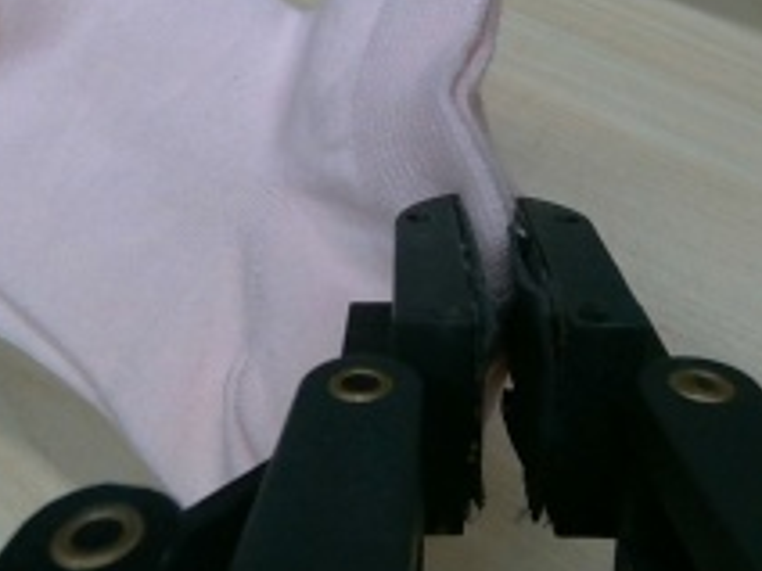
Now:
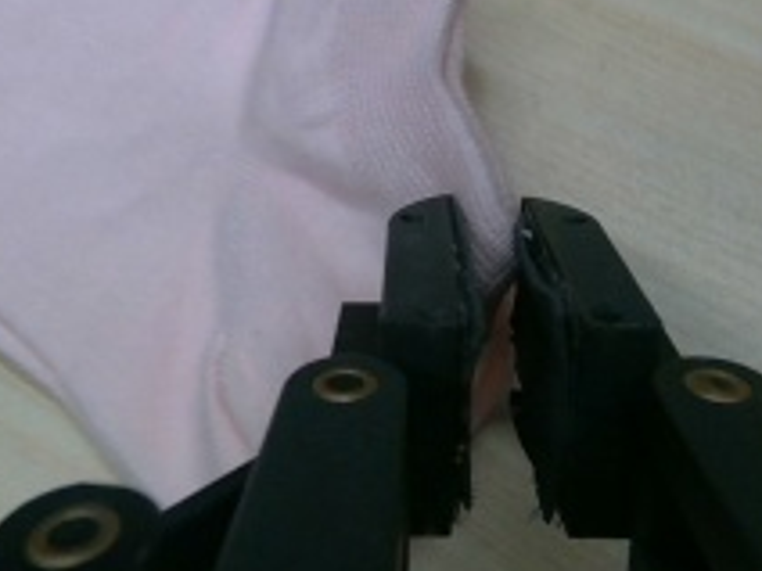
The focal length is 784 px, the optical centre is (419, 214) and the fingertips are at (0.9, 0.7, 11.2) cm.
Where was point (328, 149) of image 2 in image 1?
[345, 170]
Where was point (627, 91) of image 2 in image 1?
[556, 162]
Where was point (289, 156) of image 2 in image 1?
[310, 179]
